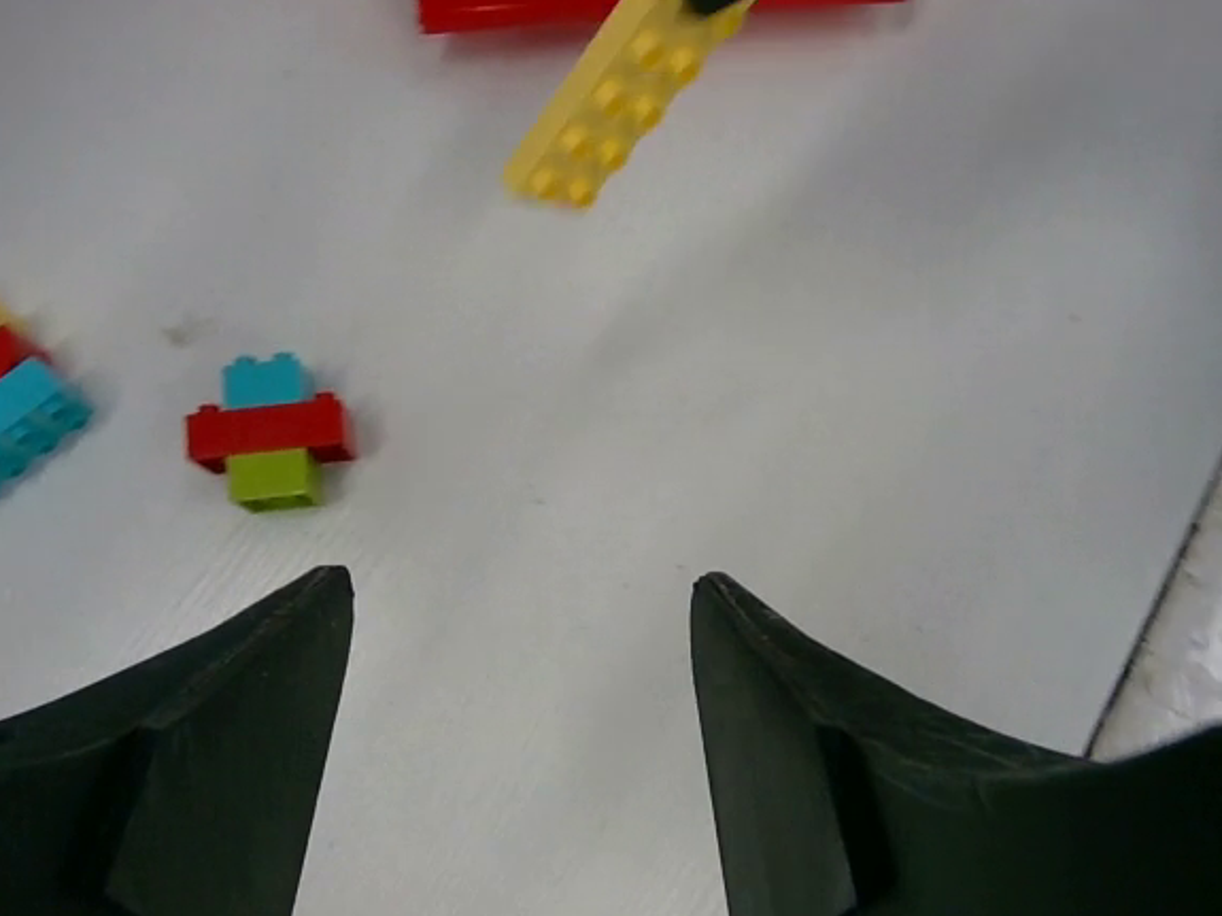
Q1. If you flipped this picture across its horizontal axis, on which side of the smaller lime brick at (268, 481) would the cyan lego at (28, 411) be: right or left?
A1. Left.

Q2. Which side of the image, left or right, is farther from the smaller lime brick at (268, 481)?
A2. Right.

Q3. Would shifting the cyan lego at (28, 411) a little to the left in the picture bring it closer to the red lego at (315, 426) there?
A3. No.

